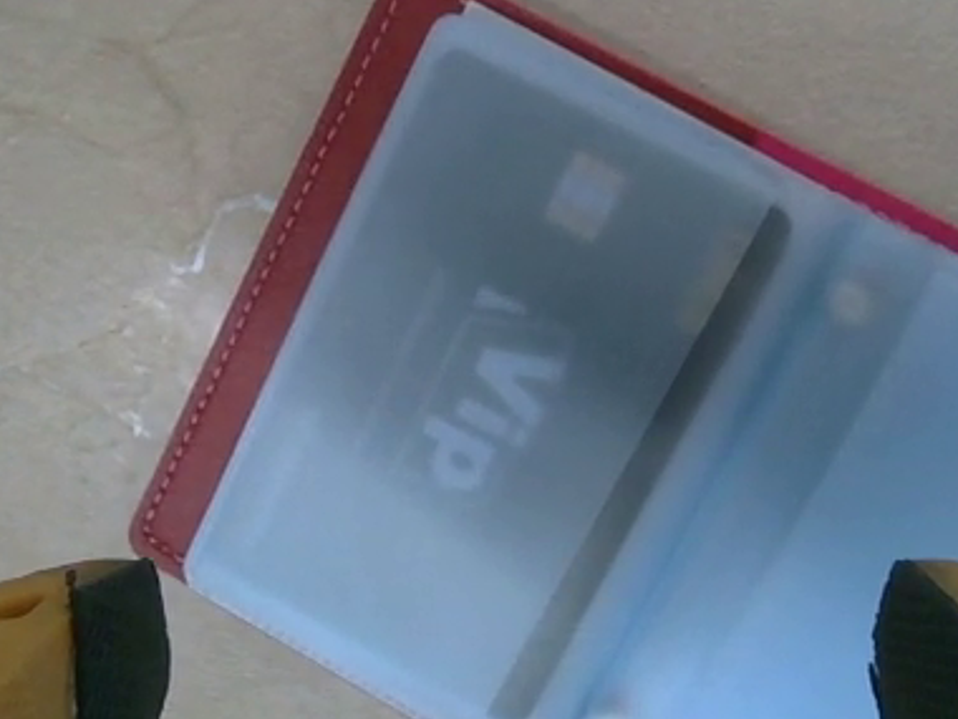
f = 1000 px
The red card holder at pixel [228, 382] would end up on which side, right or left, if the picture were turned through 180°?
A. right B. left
A.
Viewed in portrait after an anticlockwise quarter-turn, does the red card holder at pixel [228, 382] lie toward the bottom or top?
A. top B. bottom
B.
